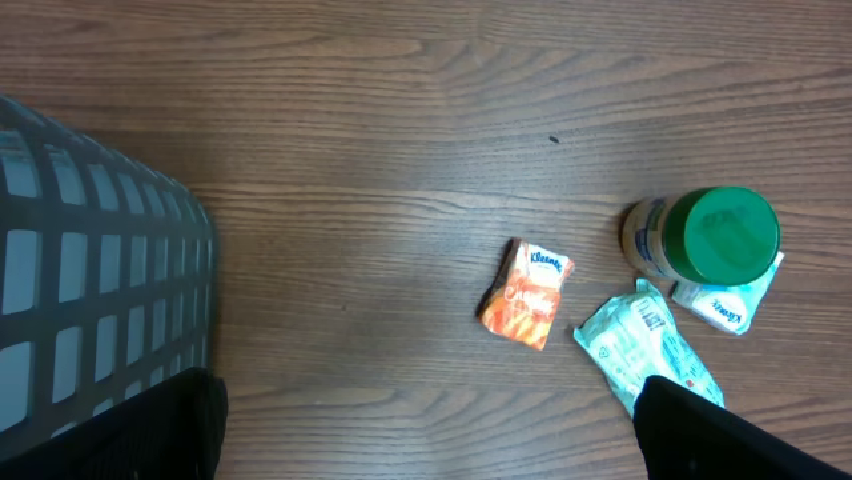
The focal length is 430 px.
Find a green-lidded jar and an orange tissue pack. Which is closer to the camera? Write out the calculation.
Green-lidded jar: at (702, 234), depth: about 27.7 cm
Orange tissue pack: at (525, 294), depth: about 32.6 cm
Depths: 27.7 < 32.6
Closer: green-lidded jar
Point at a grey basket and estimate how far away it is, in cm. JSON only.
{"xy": [111, 246], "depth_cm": 19.3}
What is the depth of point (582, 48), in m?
0.358
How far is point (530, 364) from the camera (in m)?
0.358
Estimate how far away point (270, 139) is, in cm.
34.8
